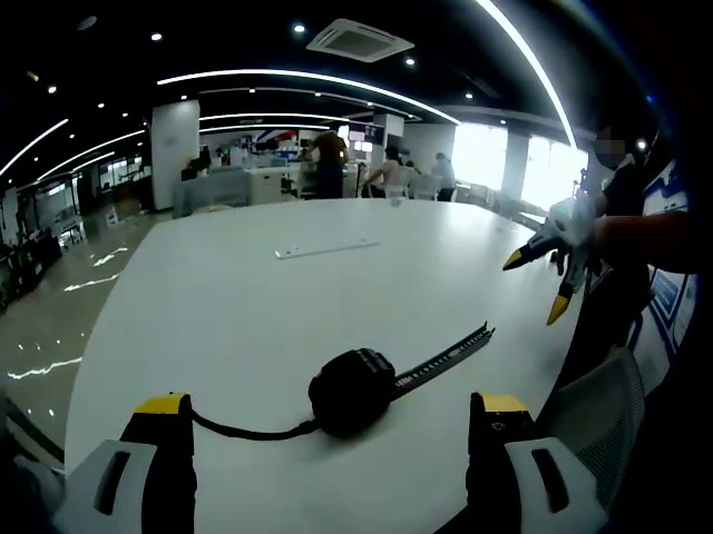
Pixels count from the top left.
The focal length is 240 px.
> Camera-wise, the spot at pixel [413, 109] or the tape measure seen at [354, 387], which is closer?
tape measure seen at [354, 387]
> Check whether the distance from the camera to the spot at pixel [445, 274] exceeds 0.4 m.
yes
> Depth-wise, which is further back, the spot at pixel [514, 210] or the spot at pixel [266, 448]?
spot at pixel [514, 210]
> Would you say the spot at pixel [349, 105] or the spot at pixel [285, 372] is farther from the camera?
spot at pixel [349, 105]
